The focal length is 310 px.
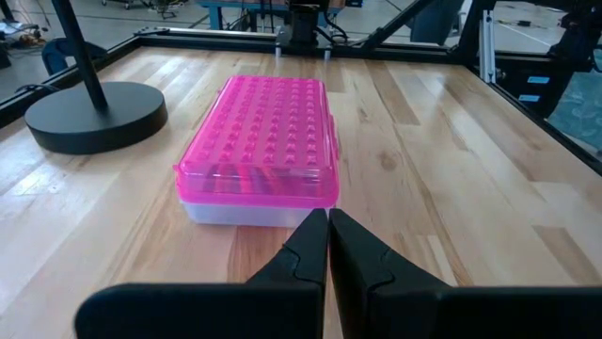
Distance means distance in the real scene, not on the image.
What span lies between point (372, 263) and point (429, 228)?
9.41 inches

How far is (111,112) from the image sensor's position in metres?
0.369

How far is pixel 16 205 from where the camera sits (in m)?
0.278

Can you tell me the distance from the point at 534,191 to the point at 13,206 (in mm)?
521

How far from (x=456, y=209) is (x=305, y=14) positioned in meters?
0.519

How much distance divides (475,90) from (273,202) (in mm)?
490

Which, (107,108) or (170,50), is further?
(170,50)

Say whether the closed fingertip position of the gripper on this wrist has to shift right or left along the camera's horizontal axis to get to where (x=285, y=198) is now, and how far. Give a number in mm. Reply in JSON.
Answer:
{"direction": "left", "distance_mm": 24}

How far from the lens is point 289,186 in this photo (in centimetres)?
23.8

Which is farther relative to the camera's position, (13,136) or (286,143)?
(13,136)

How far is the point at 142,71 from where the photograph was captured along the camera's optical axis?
0.554 metres

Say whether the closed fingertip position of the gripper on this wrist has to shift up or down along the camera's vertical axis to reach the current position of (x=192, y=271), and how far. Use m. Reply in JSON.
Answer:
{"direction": "down", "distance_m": 0.058}

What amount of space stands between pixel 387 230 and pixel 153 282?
19.6 cm

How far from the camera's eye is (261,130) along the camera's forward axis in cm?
27.5

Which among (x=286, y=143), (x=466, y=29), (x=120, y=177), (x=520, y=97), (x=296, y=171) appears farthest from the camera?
(x=520, y=97)

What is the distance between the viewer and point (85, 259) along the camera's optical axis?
9.33 inches

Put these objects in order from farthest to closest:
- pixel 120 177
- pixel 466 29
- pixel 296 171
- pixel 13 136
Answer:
pixel 466 29 → pixel 13 136 → pixel 120 177 → pixel 296 171

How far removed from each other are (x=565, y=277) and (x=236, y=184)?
27.6cm

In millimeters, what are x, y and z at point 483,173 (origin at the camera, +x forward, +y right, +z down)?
(351, 210, 2)

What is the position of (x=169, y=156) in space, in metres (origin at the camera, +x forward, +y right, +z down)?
(0.349, -0.153, -0.017)

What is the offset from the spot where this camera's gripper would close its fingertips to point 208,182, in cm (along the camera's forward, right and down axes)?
(12.9, -8.4, -1.1)

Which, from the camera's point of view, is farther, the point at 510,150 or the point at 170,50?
the point at 170,50

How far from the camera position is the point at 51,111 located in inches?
14.32

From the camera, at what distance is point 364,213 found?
29.3 centimetres

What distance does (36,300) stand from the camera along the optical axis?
0.686ft

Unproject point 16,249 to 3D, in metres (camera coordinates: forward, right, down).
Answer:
(0.241, -0.229, 0.062)

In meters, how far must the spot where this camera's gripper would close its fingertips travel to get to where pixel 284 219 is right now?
0.155
